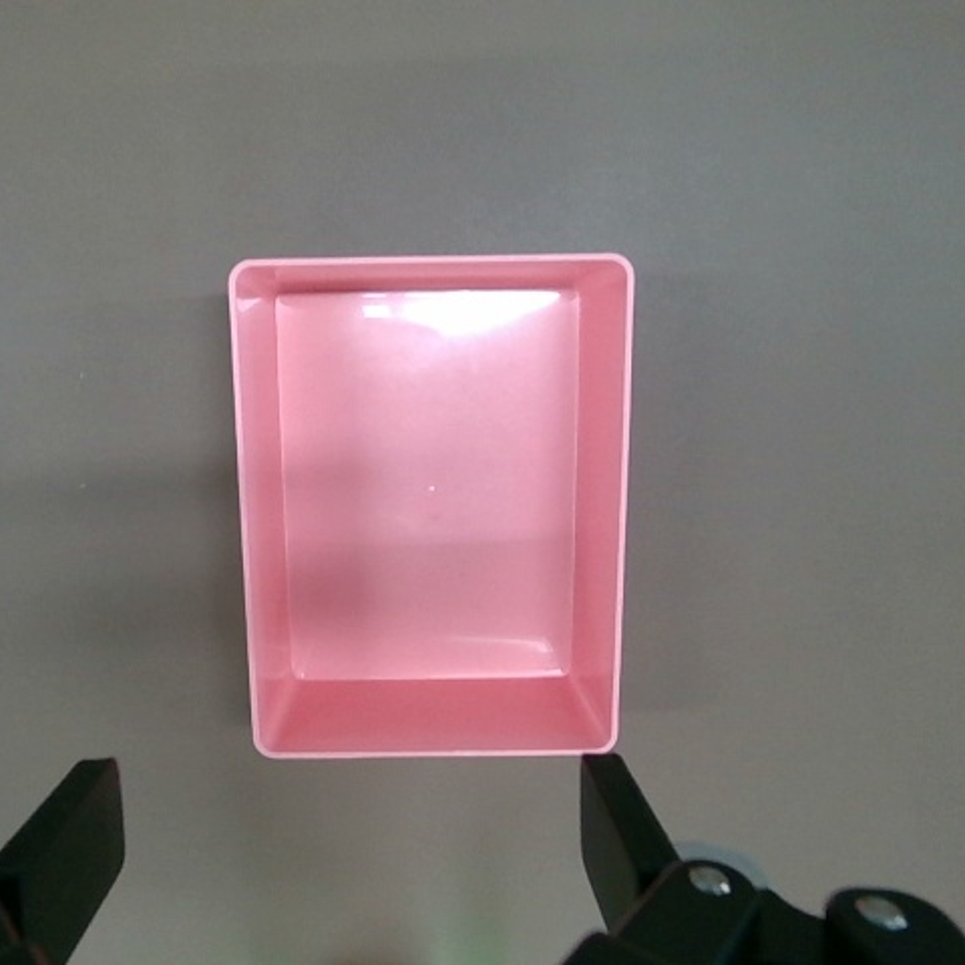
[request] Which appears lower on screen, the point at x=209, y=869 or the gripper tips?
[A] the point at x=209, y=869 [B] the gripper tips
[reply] [A]
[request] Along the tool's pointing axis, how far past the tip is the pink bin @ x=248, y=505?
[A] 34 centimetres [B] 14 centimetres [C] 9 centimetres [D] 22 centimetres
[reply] [A]
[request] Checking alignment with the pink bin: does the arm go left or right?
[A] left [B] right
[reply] [A]
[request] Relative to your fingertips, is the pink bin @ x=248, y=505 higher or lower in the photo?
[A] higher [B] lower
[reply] [A]
